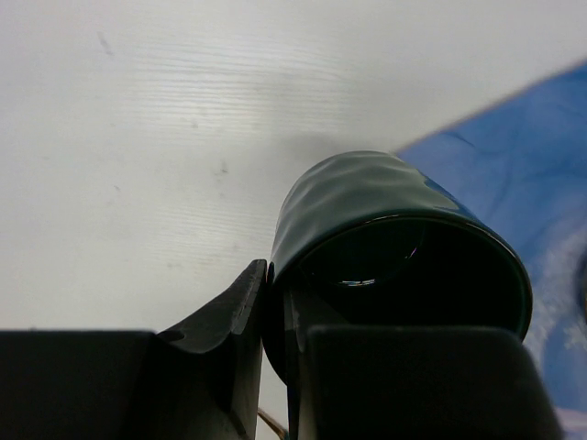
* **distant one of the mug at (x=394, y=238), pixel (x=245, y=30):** pixel (x=245, y=30)
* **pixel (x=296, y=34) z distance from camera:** 27.6 cm
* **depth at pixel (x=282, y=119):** 29.6 cm
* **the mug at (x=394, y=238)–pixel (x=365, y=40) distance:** 17.7 cm
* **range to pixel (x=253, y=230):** 32.6 cm
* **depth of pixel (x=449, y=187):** 31.6 cm
